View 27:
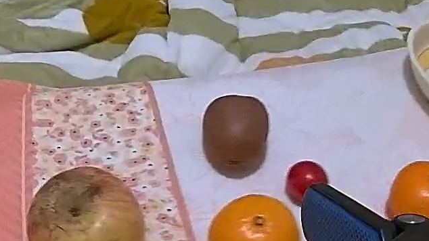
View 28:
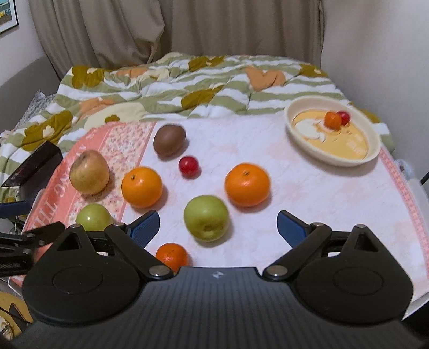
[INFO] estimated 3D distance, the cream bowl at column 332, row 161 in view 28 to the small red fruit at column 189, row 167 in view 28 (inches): 8.6
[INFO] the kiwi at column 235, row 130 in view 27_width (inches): 2.0
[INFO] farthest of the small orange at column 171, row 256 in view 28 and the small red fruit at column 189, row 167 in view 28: small red fruit
